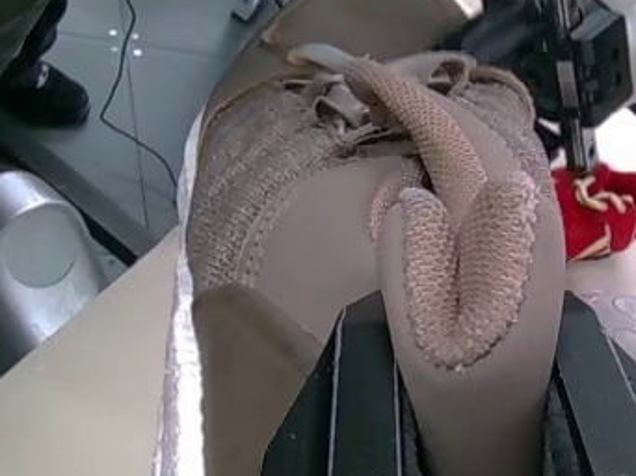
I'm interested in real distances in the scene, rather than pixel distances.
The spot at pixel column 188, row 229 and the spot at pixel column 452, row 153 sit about 63 millimeters from each other.
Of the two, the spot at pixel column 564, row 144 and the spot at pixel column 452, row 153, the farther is the spot at pixel column 564, row 144.
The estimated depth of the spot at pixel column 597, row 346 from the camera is 69 millimeters.
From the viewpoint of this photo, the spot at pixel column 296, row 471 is 62 millimeters away.
